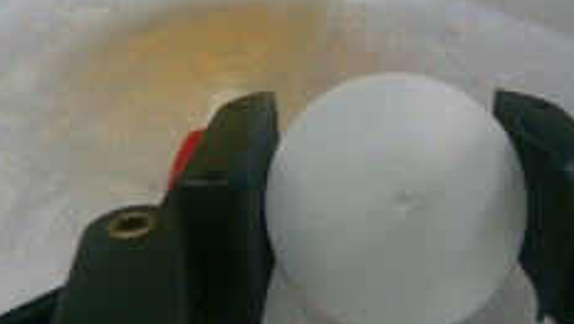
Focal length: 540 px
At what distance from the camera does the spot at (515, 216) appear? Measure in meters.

roughly 0.086 m

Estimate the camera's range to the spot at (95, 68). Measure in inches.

roughly 7.1 in

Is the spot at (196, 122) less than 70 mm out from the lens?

nope

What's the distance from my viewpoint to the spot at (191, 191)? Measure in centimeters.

roughly 7.7 cm

